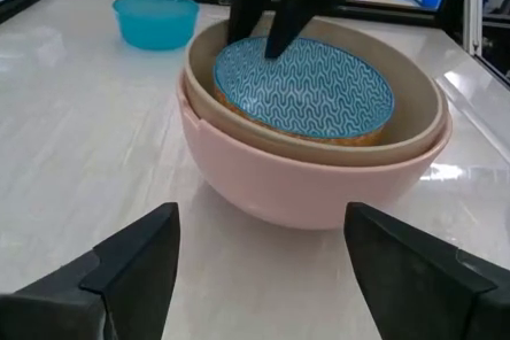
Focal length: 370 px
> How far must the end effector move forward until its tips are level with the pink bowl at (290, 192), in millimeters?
91 mm
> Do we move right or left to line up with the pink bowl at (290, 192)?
Right
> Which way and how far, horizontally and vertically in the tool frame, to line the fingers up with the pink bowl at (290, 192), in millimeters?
23 mm right; 34 mm down
